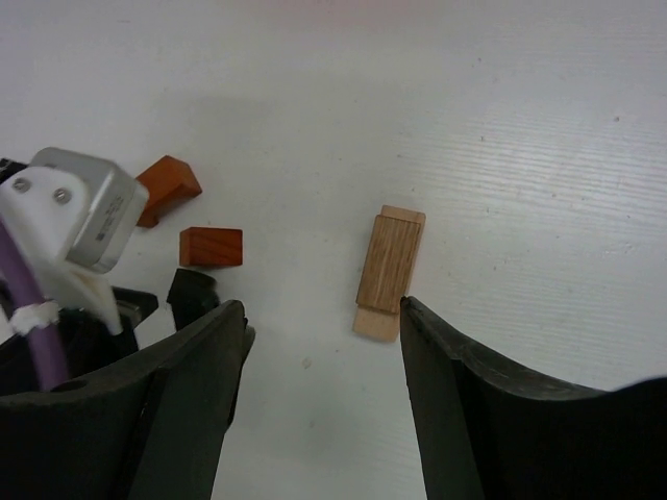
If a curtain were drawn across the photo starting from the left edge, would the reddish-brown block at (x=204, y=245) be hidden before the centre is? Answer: yes
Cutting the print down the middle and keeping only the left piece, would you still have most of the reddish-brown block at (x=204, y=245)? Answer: yes
